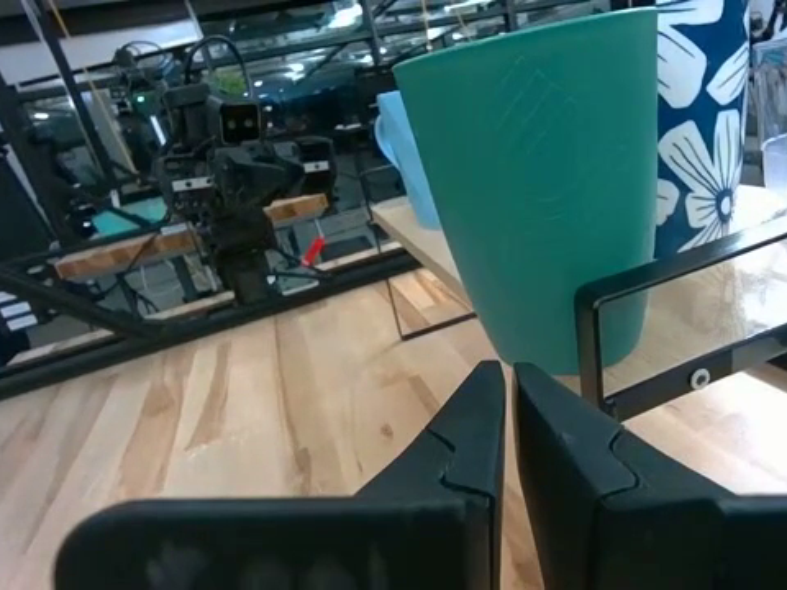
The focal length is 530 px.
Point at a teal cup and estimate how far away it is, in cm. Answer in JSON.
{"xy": [532, 100], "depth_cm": 13.3}
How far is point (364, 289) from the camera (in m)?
0.742
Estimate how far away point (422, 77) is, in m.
0.141
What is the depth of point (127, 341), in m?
0.673
